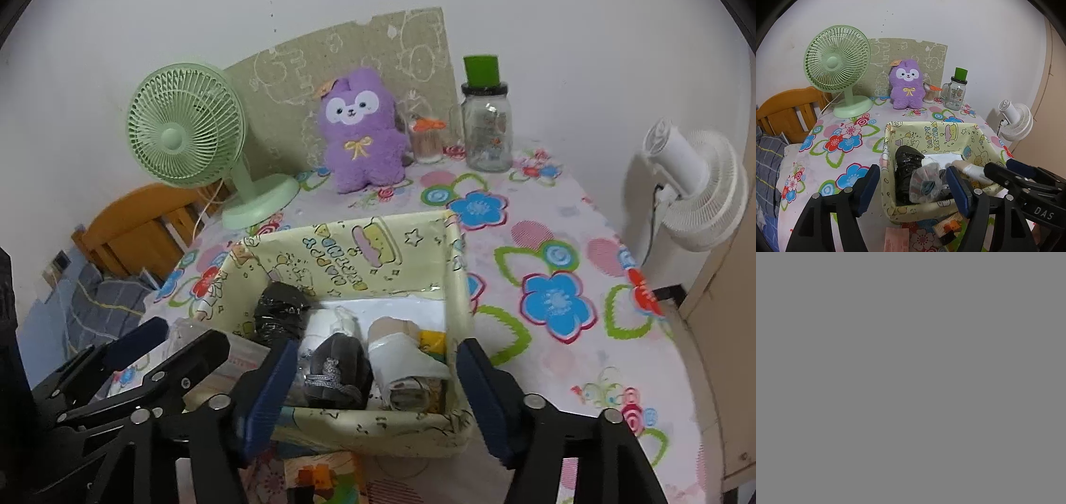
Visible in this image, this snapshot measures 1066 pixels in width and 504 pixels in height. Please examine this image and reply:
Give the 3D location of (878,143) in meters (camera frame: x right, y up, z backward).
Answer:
(-0.091, -0.020, -0.311)

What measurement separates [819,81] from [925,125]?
332 millimetres

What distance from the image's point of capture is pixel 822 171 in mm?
214

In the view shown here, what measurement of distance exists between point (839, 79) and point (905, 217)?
1.182ft

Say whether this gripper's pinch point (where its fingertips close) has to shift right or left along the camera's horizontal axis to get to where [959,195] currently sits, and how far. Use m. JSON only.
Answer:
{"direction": "right", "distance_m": 0.036}

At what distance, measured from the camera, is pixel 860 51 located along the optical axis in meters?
0.244

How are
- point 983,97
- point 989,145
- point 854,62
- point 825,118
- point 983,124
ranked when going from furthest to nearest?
point 983,97
point 983,124
point 825,118
point 854,62
point 989,145

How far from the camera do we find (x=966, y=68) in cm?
51.3

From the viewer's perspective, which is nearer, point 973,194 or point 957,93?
point 973,194

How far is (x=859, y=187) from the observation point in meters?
0.076

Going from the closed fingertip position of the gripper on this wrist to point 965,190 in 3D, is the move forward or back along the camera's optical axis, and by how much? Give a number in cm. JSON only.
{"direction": "back", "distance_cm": 5.5}

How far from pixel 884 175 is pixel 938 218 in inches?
5.39

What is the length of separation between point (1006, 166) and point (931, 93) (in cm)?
42.9

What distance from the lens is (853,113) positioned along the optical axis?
0.391 metres

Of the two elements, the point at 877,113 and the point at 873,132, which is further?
the point at 877,113

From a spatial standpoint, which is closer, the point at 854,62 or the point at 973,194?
the point at 973,194

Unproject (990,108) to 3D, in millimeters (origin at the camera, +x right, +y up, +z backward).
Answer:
(566, 195, -709)

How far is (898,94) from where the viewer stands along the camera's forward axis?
0.428 m

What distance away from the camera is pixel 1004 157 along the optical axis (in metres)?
0.304

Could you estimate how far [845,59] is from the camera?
0.775 ft

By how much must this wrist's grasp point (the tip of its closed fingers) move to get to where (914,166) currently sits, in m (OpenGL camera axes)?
(0.005, -0.018, -0.070)

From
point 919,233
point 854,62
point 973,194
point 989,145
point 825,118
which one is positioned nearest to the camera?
point 973,194

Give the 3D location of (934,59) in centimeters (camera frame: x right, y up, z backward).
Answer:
(10.2, 35.4, -47.1)

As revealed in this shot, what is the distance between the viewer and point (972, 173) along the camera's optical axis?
0.592 feet

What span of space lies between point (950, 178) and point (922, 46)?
1.781 ft

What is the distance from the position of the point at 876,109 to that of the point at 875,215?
0.373 metres

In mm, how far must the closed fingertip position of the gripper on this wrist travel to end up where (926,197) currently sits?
38
